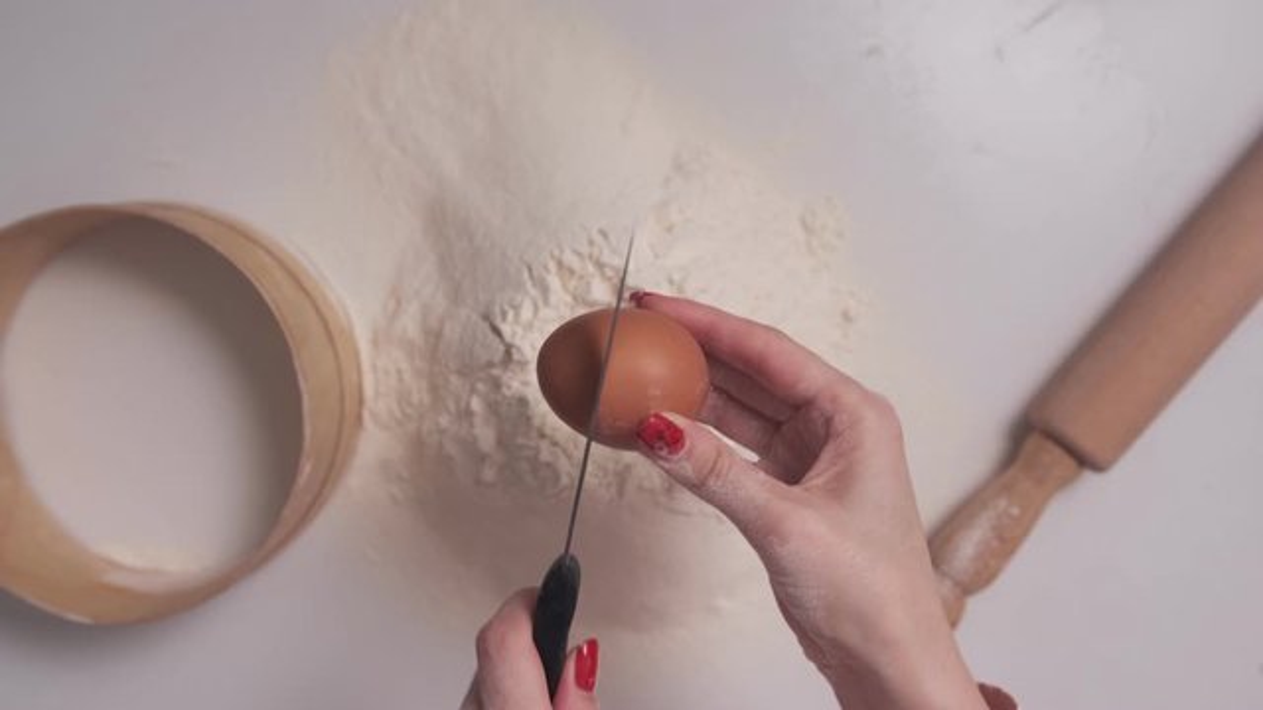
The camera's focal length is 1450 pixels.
Q1. Not the length, the width: how wide is the brown egg at (x=630, y=375) (inches)? A rough figure will do.
A1. 2 in

Q2. Depth of the brown egg at (x=630, y=375) from the viewer?
A) 12 in
B) 19 in
C) 44 in
D) 29 in
A2. B) 19 in

Q3. What would the metal blade at (x=598, y=391) measure tip to tip?
A) 4 in
B) 8 in
A3. A) 4 in

